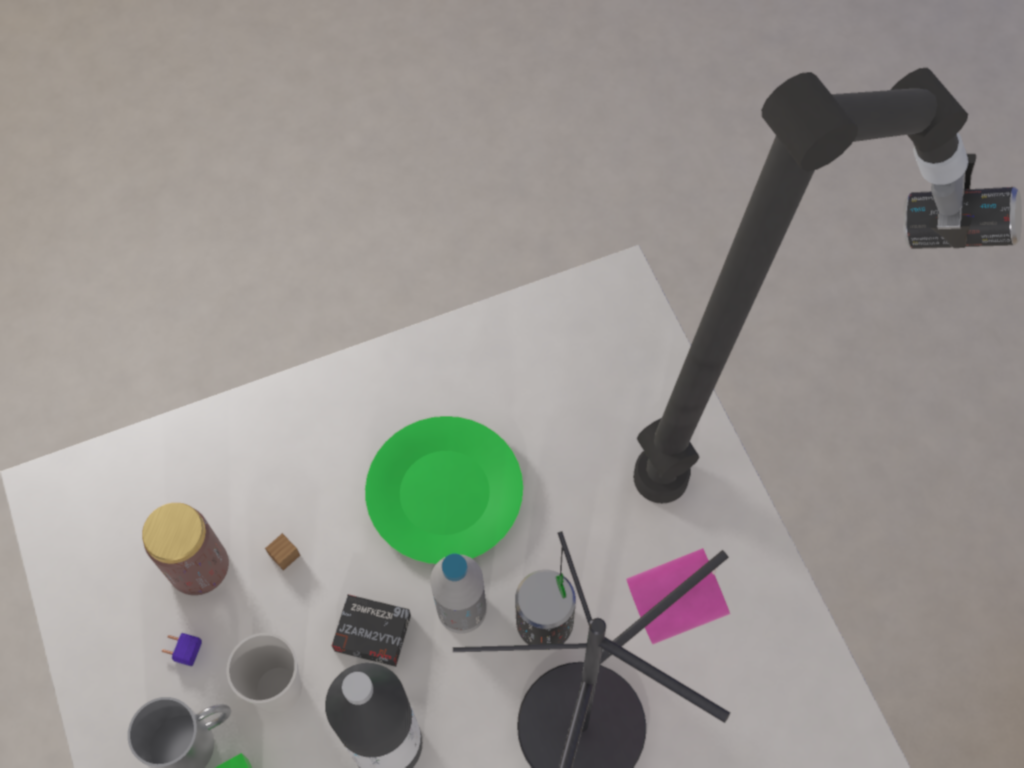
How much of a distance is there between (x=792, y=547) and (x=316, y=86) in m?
1.826

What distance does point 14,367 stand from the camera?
2773 mm

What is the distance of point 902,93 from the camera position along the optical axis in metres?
1.245

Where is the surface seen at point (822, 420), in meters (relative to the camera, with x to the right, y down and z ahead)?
(0.634, 0.075, 2.692)

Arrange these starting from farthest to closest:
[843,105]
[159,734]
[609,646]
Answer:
1. [159,734]
2. [609,646]
3. [843,105]

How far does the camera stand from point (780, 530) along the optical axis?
1743 mm

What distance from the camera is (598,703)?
1.634m

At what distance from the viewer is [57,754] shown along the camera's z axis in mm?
2424

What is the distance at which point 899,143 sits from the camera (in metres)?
2.987

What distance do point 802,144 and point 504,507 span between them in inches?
30.87

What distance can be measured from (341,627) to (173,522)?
9.75 inches

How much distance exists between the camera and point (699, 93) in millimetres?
3056

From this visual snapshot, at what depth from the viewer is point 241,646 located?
1.576 meters

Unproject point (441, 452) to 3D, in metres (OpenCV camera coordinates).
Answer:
(-0.096, 0.093, 1.794)

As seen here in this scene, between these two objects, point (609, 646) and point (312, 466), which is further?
point (312, 466)

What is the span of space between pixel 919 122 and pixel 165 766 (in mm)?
1089

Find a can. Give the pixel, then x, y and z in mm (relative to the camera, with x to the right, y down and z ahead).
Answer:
(544, 609), at (39, 272, 1588)

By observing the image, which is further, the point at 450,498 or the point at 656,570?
the point at 450,498

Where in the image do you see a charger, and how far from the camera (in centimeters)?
[185, 649], 166.4 centimeters
